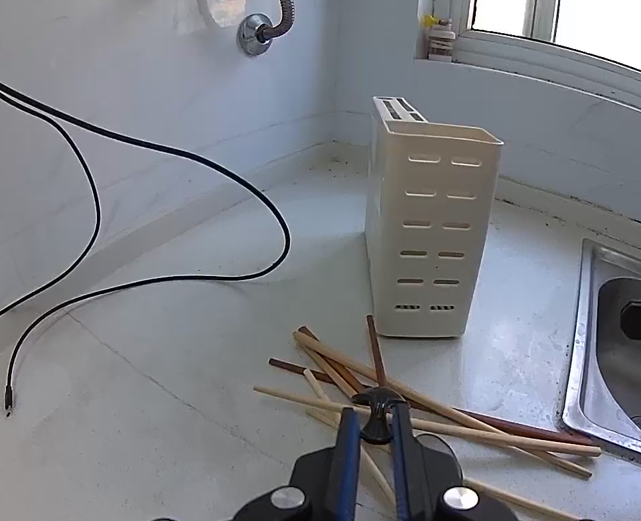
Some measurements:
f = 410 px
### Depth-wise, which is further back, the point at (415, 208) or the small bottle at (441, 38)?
The small bottle at (441, 38)

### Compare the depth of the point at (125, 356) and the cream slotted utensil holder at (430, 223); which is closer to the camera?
The cream slotted utensil holder at (430, 223)

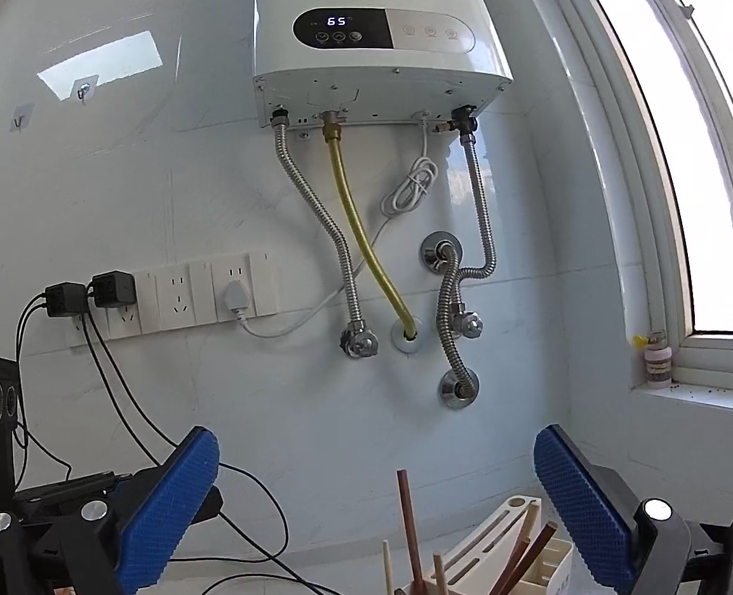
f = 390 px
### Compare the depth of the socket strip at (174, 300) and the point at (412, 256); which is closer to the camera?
The socket strip at (174, 300)

